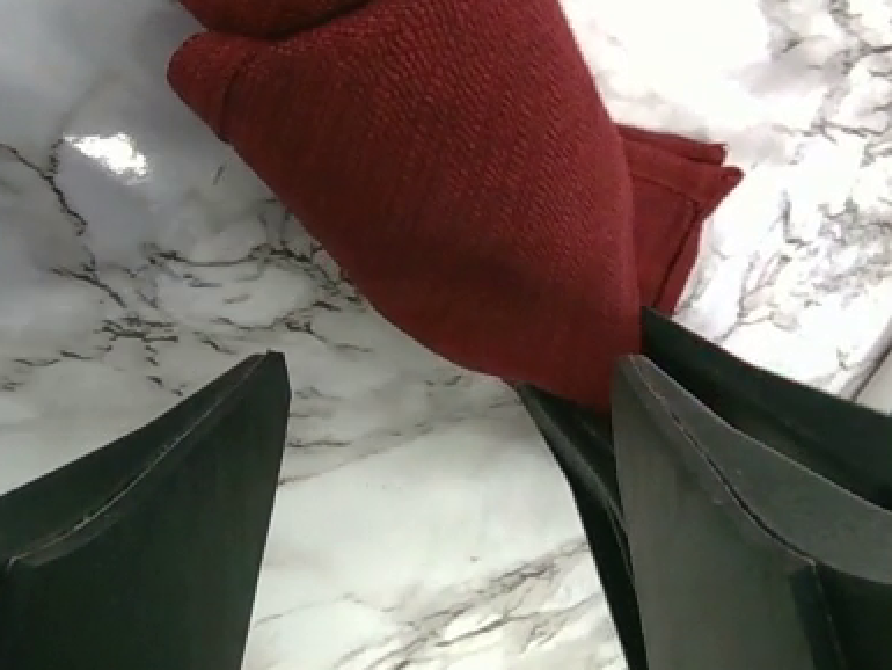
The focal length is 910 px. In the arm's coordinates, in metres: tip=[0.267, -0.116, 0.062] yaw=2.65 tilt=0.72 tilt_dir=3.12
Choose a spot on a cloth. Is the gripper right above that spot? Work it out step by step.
Cloth: pixel (390, 63)
Where the gripper would land: (358, 300)
Gap right in the picture ≈ 0.000 m
Gap up in the picture ≈ 0.050 m
Picture right, in the arm's axes = (cos(yaw), sin(yaw)) = (cos(2.65), sin(2.65)) = (-0.882, 0.472)
Picture up, in the arm's axes = (-sin(yaw), cos(yaw)) = (-0.472, -0.882)
Move = gap right × picture right + gap up × picture up = 0.000 × (-0.882, 0.472) + 0.050 × (-0.472, -0.882) = (-0.024, -0.044) m
New position = tip + move = (0.267, -0.116) + (-0.024, -0.044) = (0.243, -0.160) m
Distance to move = √((-0.024)² + (-0.044)²) = 0.050 m
Lined up (within 0.02 m)? 0.050 ≥ 0.02, so no
